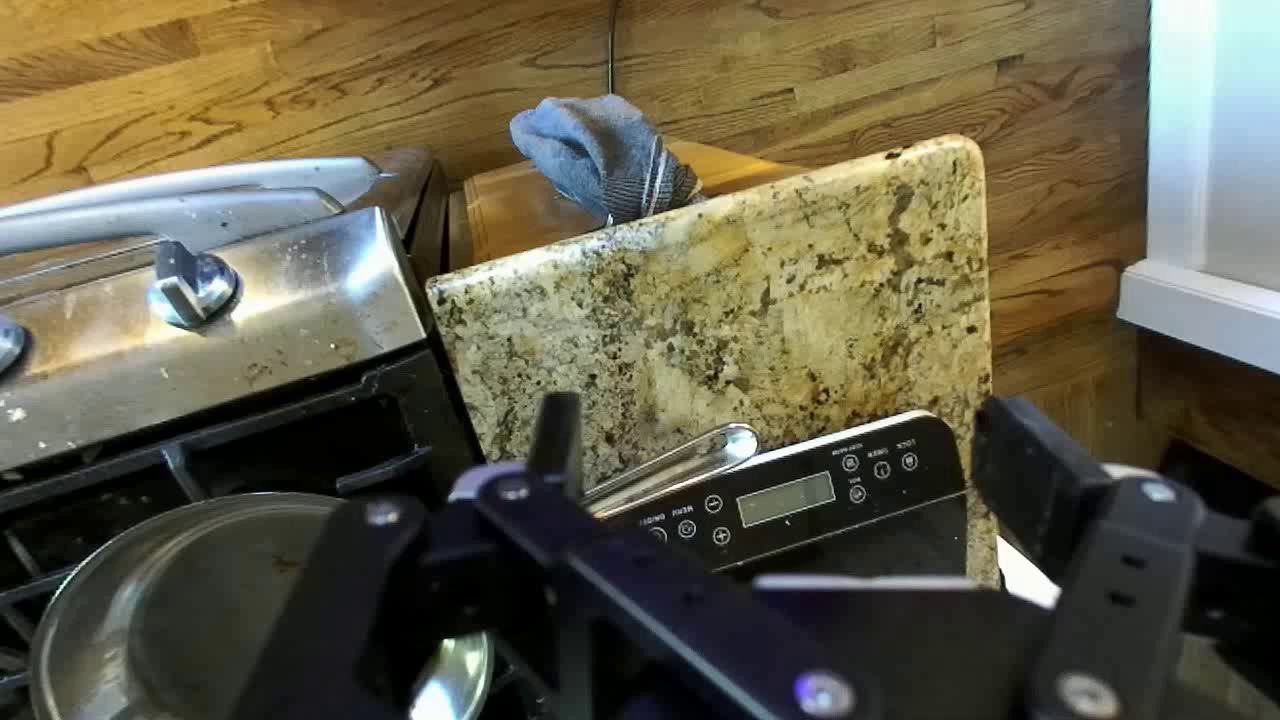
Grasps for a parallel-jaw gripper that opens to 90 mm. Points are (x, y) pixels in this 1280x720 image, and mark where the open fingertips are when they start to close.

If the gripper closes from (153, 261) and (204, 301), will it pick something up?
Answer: No

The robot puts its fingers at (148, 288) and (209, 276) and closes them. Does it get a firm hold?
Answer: Yes

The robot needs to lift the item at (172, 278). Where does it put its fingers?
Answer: [[148, 291], [212, 280]]

